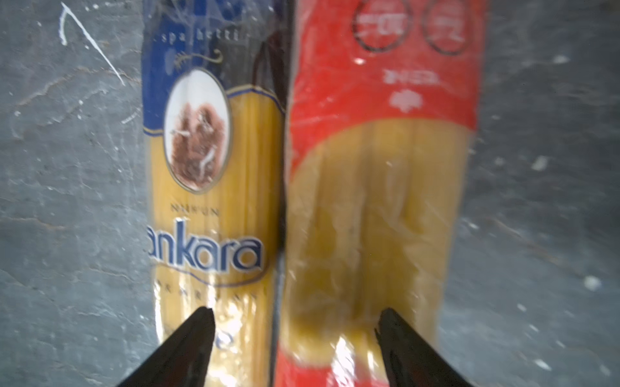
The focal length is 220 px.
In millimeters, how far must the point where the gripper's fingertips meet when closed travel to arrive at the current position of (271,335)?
53

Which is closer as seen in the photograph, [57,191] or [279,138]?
[279,138]

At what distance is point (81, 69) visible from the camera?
15.3 cm

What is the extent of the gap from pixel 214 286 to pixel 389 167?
0.102m

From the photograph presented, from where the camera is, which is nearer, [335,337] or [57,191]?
[335,337]

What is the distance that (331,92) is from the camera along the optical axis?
0.296 feet

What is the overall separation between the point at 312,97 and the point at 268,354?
5.42 inches

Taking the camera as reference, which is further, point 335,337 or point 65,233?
point 65,233

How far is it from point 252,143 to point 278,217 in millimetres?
42

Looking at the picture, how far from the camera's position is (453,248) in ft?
0.389

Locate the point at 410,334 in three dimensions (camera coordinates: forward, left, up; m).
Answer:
(0.074, -0.039, -0.045)

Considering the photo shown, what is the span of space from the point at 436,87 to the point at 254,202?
0.092m

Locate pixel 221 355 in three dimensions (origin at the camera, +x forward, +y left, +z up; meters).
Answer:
(0.119, 0.041, -0.083)

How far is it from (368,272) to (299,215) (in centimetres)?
3.8

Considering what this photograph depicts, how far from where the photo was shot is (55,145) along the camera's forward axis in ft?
0.539

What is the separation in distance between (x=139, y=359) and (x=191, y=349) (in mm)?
150

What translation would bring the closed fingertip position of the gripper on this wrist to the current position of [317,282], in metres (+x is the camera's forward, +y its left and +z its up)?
(0.005, -0.010, 0.012)

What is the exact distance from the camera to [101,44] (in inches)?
5.80

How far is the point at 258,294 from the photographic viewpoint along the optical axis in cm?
12.1

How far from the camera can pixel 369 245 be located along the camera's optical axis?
93mm

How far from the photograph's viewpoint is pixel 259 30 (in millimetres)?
105

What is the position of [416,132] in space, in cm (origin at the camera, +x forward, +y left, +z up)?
(8.5, -4.7, 2.2)

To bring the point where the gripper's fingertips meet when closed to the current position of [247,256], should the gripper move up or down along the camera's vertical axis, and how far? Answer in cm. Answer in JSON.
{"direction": "up", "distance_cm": 1.9}

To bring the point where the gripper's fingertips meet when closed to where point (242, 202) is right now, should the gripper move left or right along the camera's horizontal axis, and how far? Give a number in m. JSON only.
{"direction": "left", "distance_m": 0.027}

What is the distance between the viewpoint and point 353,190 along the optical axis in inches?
3.68
